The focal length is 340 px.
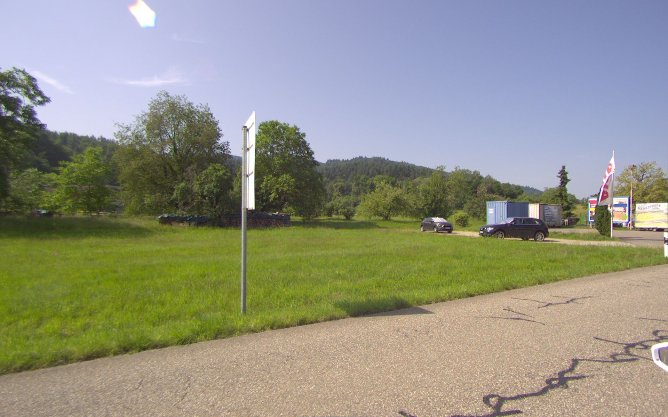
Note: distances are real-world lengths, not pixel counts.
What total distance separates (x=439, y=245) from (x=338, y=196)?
162 ft

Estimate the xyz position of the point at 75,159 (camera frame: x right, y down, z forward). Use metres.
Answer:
(-28.14, -5.35, 36.90)

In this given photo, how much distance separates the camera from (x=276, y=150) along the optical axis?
130 feet

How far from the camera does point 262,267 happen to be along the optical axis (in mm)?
10264

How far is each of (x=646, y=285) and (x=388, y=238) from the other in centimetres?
1447

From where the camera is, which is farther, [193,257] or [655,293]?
[193,257]

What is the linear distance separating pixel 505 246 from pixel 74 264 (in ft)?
57.2

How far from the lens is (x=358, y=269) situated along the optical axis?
9964mm

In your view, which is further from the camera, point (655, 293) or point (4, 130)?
point (4, 130)

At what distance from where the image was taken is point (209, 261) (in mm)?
11185

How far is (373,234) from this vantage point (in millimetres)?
25081

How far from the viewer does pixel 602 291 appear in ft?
23.1

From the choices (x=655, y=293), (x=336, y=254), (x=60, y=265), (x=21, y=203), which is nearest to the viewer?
(x=655, y=293)

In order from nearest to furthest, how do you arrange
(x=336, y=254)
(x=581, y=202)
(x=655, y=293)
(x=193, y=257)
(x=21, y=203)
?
(x=655, y=293) < (x=193, y=257) < (x=336, y=254) < (x=21, y=203) < (x=581, y=202)

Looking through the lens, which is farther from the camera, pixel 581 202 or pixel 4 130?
pixel 581 202

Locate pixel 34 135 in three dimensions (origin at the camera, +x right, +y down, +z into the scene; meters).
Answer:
(-25.39, -6.14, 28.77)

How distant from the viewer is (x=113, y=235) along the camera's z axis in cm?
2317

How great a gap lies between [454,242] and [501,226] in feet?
26.0

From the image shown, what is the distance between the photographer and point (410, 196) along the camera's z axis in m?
56.0

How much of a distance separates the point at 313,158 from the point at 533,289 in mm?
38982

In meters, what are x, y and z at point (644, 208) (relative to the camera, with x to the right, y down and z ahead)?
(32.89, -0.26, 36.56)

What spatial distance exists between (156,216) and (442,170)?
45.0m

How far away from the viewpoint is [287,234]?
2410cm
